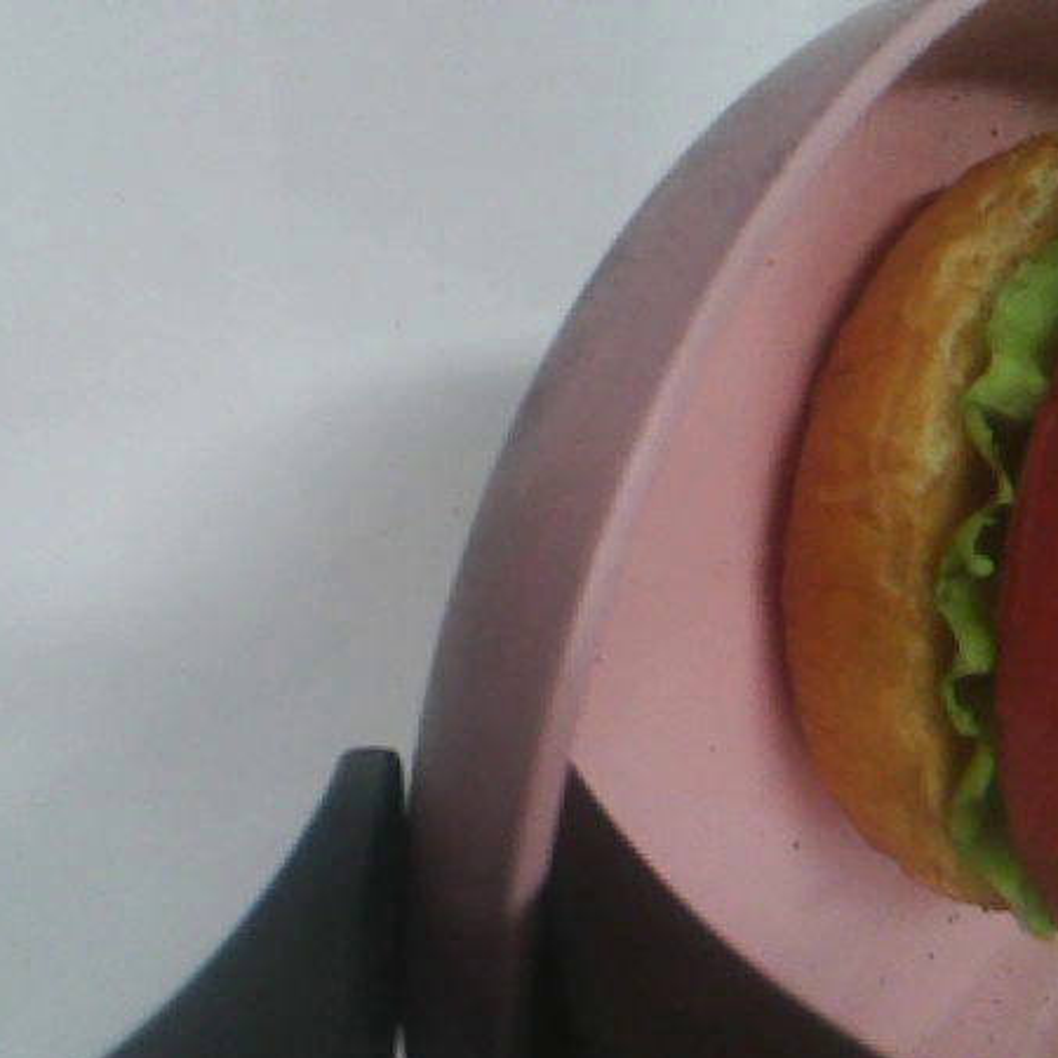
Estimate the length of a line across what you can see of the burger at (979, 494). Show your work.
Physical size ~ 8.6 cm
Opposite edges: (979, 163), (979, 904)
Size in the image = 904 - 163 = 741 px
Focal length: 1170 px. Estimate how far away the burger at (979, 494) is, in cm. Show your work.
Depth = focal length * physical size / size in the image = 1170 * 8.6 / 741 = 13.6 cm
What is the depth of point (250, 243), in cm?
26.3
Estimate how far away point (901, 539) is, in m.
0.129
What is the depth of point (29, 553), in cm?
24.2
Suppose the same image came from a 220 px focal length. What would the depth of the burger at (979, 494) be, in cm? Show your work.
Depth = focal length * physical size / size in the image = 220 * 8.6 / 741 = 2.6 cm
